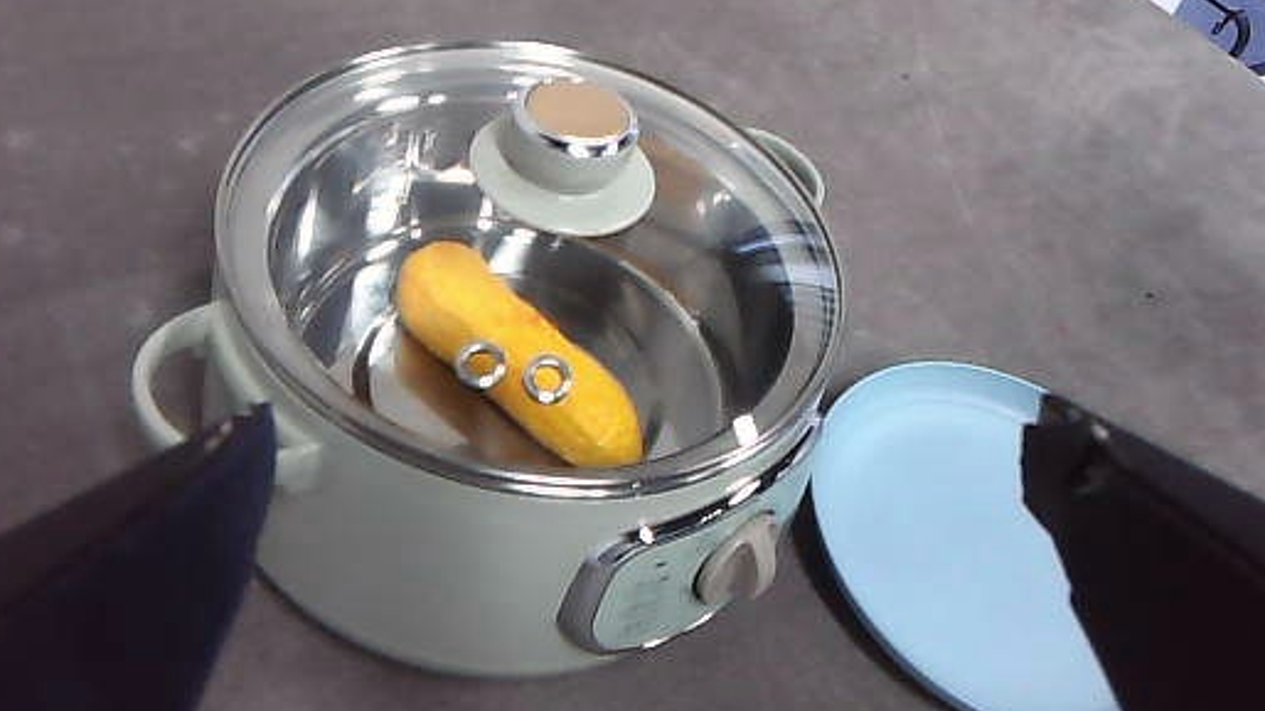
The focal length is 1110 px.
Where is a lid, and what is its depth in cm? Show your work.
Pixel: (633, 215)
Opposite edges: (222, 180), (830, 354)
Size in the image = sqrt((830 - 222)^2 + (354 - 180)^2) = 632 px
Real size: about 23.9 cm
Distance = focal length * real size / size in the image = 1110 * 23.9 / 632 = 42.0 cm
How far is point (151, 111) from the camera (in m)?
0.638
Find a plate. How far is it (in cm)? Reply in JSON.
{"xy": [951, 571], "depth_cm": 52.0}
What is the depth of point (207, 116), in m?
0.644
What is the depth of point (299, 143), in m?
0.441
